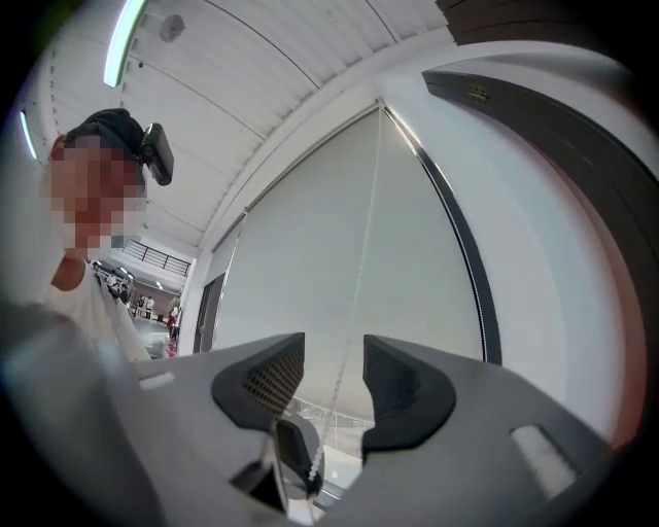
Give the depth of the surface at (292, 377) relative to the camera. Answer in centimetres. That's 8.9 cm.
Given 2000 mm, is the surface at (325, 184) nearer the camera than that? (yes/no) yes
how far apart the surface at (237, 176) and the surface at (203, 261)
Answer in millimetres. Estimated: 1910 mm.
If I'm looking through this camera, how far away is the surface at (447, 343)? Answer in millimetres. Roughly 266 mm.
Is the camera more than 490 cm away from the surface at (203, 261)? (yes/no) no
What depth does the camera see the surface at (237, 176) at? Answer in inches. Somewhere near 60.3 in.
